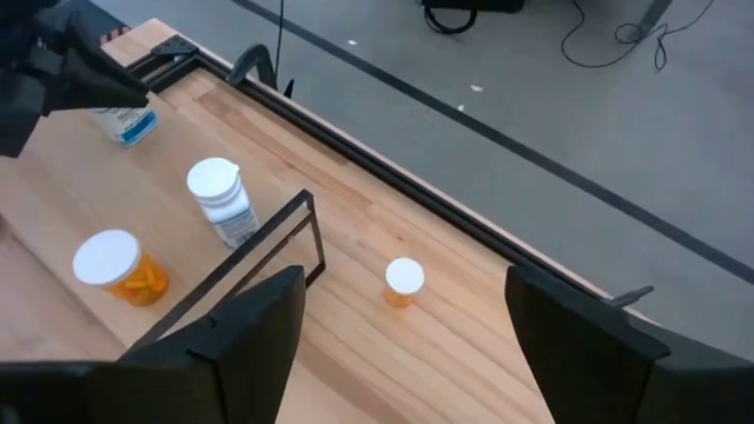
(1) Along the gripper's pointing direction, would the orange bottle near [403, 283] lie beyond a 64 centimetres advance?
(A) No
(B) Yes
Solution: A
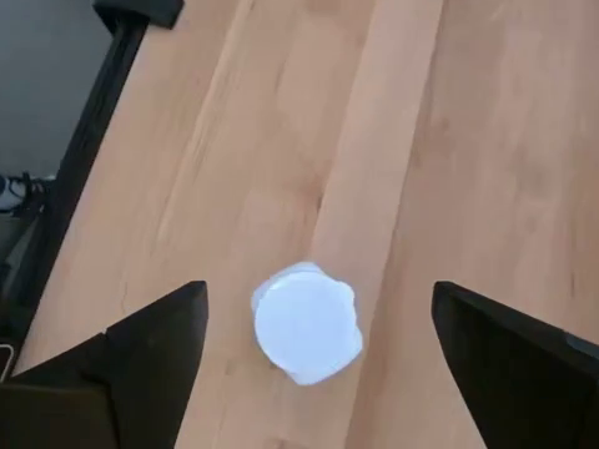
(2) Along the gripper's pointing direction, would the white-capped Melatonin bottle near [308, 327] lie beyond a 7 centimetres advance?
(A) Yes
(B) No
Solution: B
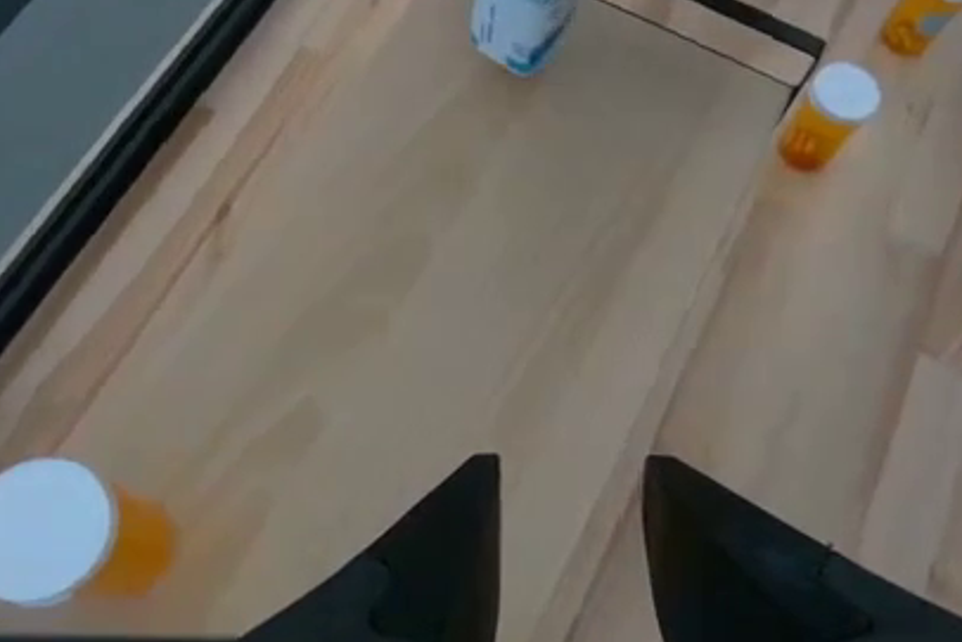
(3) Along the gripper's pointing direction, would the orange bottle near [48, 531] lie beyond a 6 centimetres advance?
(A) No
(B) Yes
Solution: B
